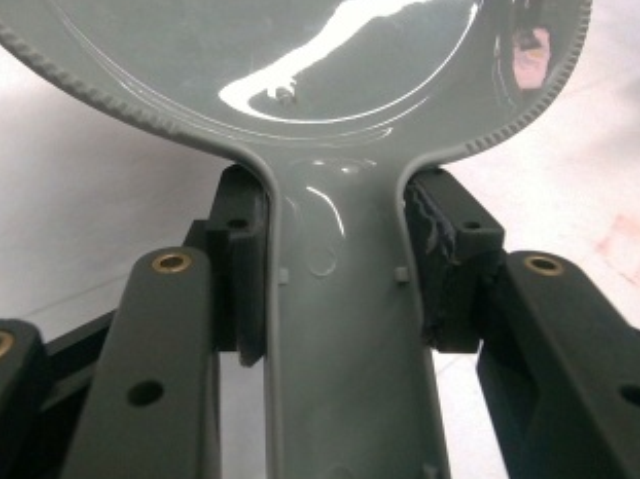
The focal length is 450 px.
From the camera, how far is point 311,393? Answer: That's 8.3 centimetres.
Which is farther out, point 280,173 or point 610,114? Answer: Point 610,114, I'd say.
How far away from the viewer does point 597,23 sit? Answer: 40.0 centimetres.
